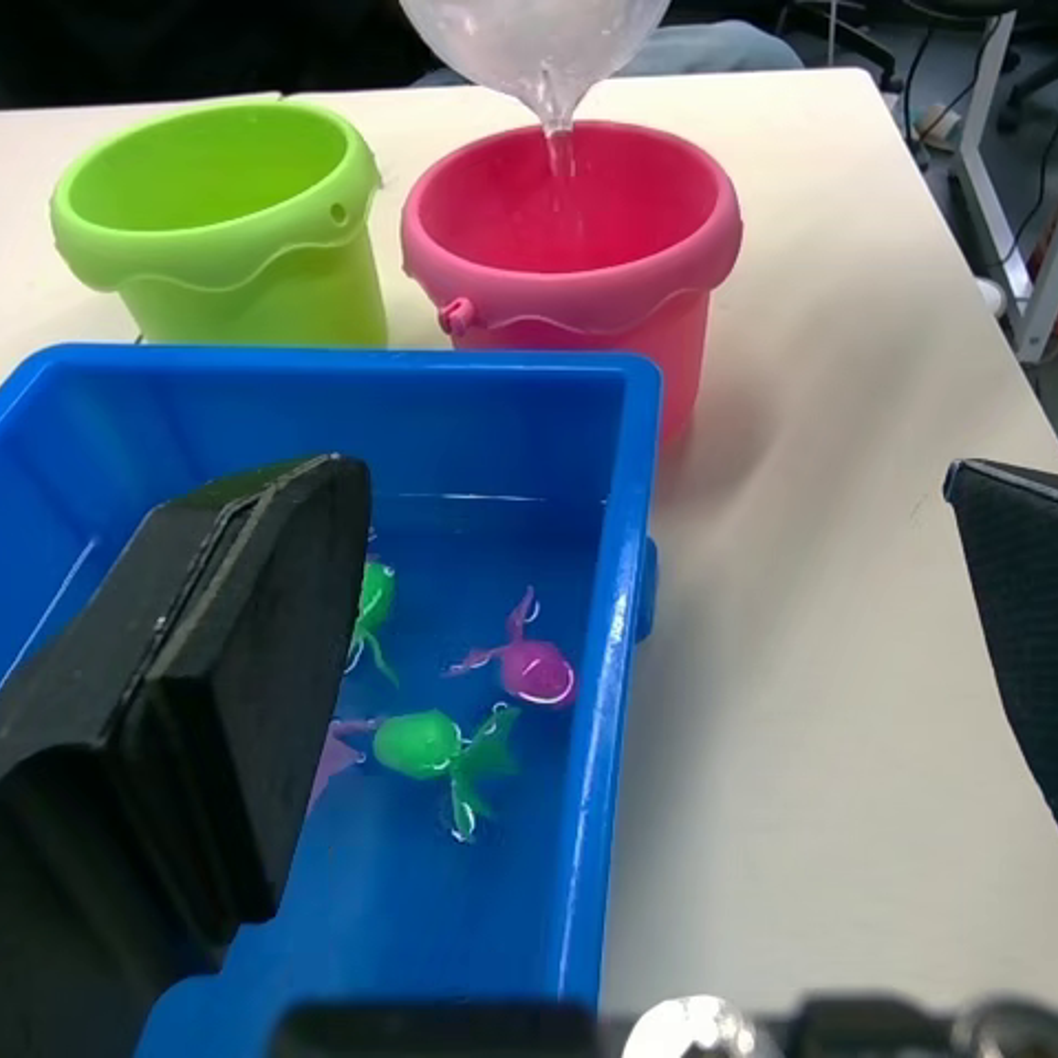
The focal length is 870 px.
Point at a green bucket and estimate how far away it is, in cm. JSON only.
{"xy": [270, 214], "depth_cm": 28.5}
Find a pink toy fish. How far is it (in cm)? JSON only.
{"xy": [534, 673], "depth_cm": 24.7}
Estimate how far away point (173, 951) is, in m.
0.07
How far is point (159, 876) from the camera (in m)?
0.06
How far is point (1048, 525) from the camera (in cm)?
8.1
